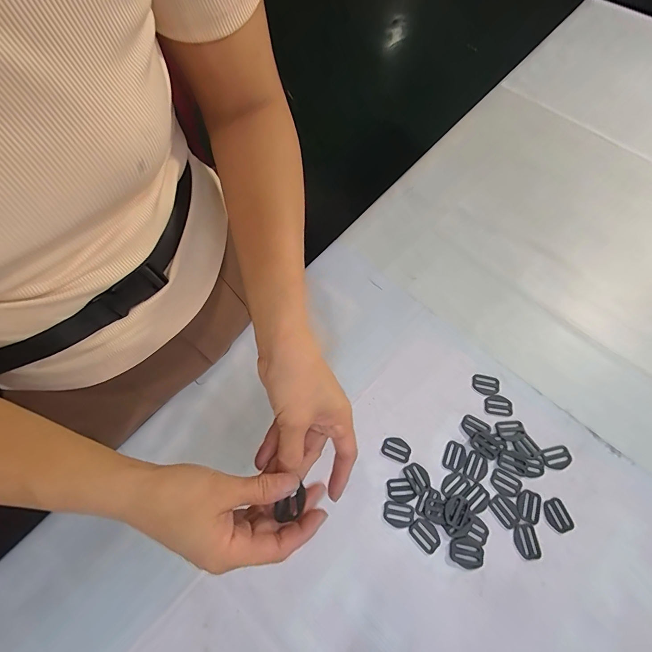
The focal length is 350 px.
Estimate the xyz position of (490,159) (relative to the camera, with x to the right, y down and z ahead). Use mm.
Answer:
(310, -314, 670)

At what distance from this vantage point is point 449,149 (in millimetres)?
674

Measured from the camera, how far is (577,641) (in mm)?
339

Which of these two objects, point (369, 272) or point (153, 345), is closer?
point (153, 345)

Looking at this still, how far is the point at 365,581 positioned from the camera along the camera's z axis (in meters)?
0.359

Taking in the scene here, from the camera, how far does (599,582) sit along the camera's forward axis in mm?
361

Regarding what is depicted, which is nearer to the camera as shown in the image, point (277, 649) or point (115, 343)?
point (115, 343)

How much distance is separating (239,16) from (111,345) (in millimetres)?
258

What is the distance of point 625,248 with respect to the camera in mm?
566

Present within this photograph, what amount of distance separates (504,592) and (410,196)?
529 millimetres

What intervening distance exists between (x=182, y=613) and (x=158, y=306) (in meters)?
0.306

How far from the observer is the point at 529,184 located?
62.1 cm

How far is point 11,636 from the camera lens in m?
0.349

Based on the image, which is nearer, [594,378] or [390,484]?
[390,484]

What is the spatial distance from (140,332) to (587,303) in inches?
22.27

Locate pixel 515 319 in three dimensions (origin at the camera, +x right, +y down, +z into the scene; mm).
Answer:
(259, -9, 484)

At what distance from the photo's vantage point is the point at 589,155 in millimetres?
660

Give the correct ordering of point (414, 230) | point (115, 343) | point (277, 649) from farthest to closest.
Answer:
point (414, 230), point (277, 649), point (115, 343)

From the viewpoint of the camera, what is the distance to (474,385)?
0.446 metres

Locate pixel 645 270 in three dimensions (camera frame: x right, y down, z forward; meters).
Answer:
(0.483, -0.085, 0.537)

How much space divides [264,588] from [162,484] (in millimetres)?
200

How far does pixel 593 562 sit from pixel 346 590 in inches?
10.09

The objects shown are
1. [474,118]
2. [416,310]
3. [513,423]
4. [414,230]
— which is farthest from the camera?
[474,118]
